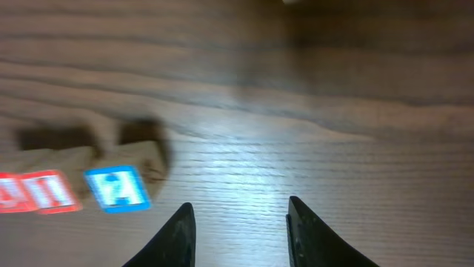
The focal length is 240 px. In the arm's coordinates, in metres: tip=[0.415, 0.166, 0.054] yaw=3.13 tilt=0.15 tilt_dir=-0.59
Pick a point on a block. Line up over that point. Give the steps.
Block: at (130, 166)
Going straight down, the gripper lands at: (246, 156)
Gap right in the image ≈ -0.059 m
Gap up in the image ≈ 0.005 m (measured parallel to the ground, though from here the point appears below the landing spot)
Image right, in the arm's axes = (cos(yaw), sin(yaw)) = (cos(3.13), sin(3.13)) = (-1.000, 0.012)
Image up, in the arm's axes = (-sin(yaw), cos(yaw)) = (-0.012, -1.000)
Move = gap right · image right + gap up · image up = -0.059 · (-1.000, 0.012) + 0.005 · (-0.012, -1.000) = (0.059, -0.006) m
Target = tip + move = (0.415, 0.166) + (0.059, -0.006) = (0.474, 0.160) m
Distance to move = √(0.059² + (-0.006)²) = 0.059 m
Lined up already (within 0.02 m)? 0.059 ≥ 0.02, so no
